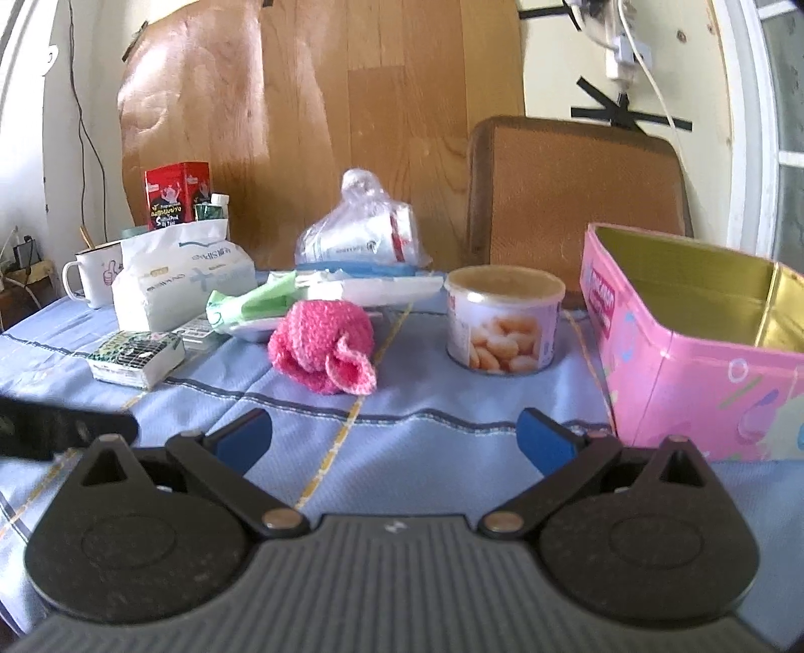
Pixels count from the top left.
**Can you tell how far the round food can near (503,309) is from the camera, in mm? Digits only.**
229

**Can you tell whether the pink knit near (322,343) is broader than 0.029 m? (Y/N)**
Y.

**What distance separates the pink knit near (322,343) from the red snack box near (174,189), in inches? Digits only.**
18.3

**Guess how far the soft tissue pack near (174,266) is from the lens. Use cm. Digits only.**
35.6

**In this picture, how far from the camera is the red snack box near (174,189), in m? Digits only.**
0.482

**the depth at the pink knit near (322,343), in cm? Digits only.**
20.1

